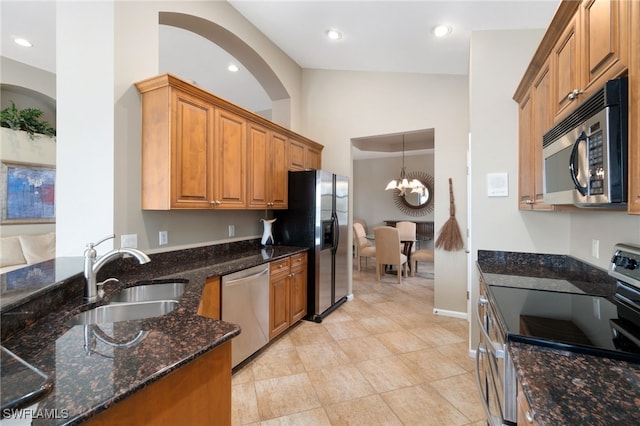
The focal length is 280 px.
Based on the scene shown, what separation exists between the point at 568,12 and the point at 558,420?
1.68m

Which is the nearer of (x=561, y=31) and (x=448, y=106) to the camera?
(x=561, y=31)

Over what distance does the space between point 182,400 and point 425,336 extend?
8.85ft

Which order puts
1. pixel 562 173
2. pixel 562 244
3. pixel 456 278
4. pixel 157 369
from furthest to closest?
pixel 456 278, pixel 562 244, pixel 562 173, pixel 157 369

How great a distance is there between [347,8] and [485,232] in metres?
2.39

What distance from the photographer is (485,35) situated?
2408 mm

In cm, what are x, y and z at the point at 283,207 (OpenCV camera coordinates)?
(-44, -7, 334)

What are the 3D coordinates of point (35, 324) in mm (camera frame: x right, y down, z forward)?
(-1108, 434, 1091)

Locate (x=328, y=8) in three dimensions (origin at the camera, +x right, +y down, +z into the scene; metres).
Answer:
(0.08, -1.95, 2.68)

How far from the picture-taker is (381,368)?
94.1 inches

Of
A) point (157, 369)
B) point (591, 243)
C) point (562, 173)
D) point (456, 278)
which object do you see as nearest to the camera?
point (157, 369)

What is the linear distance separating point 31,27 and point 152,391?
4.43 meters

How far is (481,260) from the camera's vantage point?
238 cm

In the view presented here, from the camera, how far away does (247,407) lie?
75.7 inches

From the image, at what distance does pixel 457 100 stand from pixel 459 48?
71 centimetres

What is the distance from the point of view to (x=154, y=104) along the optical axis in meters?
2.11

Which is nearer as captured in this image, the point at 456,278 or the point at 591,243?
the point at 591,243

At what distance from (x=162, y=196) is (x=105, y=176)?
1.33ft

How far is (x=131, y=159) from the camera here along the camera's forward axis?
82.6 inches

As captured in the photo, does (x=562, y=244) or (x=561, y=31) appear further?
(x=562, y=244)

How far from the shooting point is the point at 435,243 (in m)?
3.64

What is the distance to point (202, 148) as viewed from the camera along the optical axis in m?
2.30

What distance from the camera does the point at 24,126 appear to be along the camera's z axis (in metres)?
3.80
